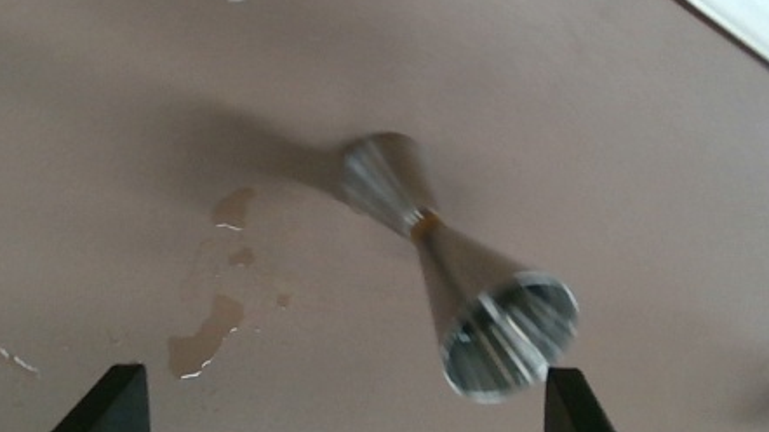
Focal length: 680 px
If the end effector wanted to touch the small metal jigger at (505, 317), how should it shift along each of its own axes (millimetres)? No need to be exact.
Answer:
right: 48 millimeters, then up: 3 millimeters, then forward: 56 millimeters
